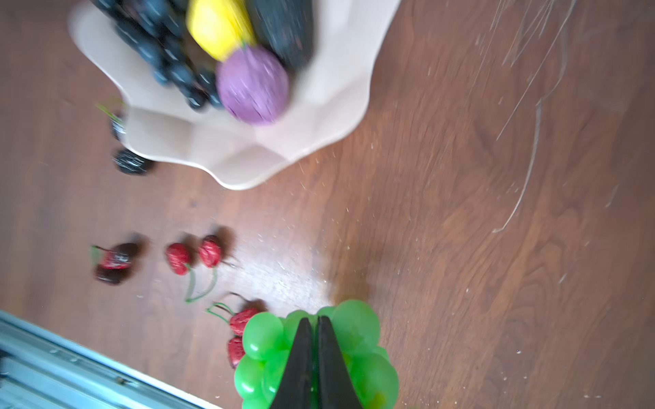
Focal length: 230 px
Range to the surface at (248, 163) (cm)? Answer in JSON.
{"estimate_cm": 19.3}
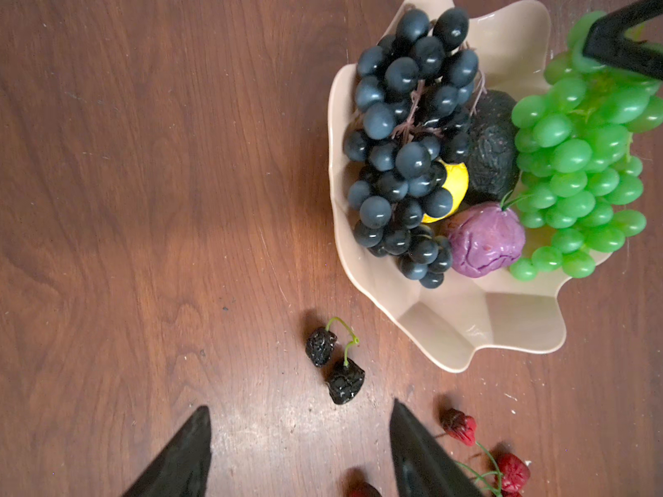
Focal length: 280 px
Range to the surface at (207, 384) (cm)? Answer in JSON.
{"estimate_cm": 19.7}
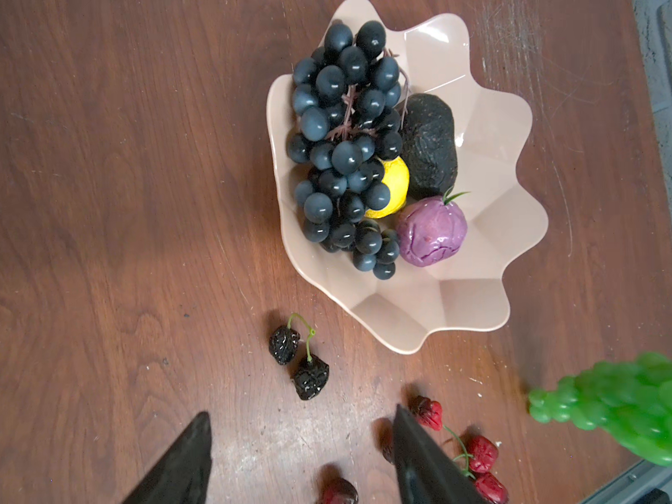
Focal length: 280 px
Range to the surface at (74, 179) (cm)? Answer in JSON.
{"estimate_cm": 18.4}
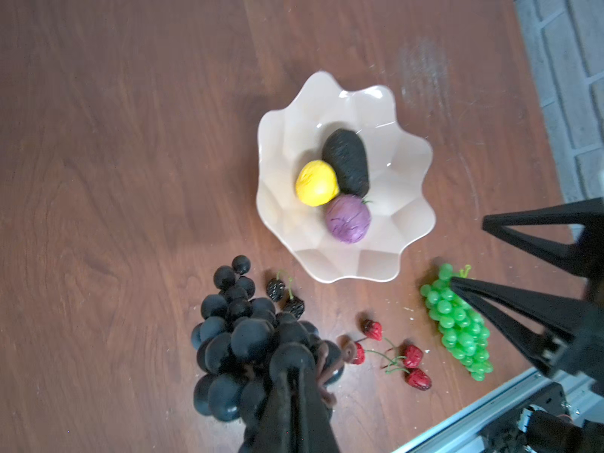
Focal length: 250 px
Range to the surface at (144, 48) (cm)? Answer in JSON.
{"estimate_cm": 32.2}
